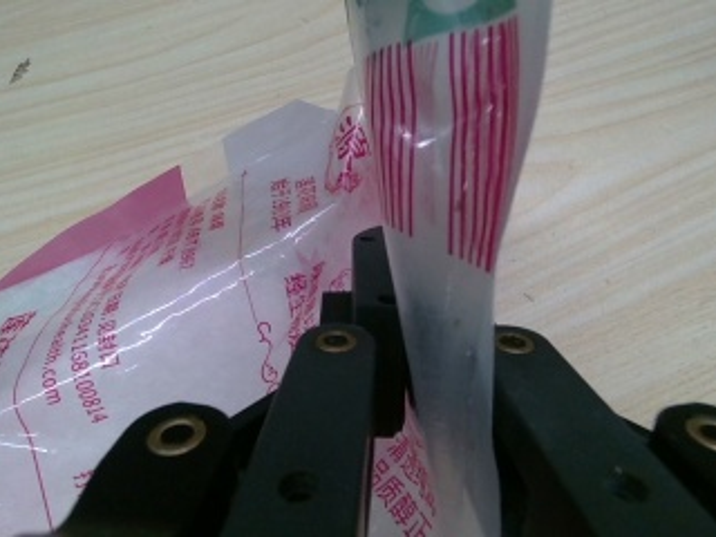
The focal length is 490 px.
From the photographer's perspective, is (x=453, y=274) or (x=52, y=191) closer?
(x=453, y=274)

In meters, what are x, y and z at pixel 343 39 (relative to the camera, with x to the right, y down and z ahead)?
(-0.006, -0.101, 0.213)

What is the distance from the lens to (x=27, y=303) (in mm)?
157

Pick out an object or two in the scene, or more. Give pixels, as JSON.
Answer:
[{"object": "bag", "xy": [112, 336]}]

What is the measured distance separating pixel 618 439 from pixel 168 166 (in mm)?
173

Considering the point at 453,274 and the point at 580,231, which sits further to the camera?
the point at 580,231

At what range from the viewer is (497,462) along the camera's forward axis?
66 mm

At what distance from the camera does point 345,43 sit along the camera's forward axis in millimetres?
211

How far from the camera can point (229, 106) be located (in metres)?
0.197

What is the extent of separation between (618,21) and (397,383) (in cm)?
20.8

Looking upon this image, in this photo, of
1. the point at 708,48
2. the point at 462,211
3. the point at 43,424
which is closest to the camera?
the point at 462,211

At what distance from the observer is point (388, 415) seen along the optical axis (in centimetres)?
8.2

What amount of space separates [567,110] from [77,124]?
0.640 ft

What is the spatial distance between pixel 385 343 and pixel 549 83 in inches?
6.11

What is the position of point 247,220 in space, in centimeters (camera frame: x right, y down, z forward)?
(-3.6, -1.6, 15.8)

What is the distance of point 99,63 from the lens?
216 millimetres

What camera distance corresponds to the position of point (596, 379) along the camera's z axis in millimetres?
135

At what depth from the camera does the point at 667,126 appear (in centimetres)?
17.7
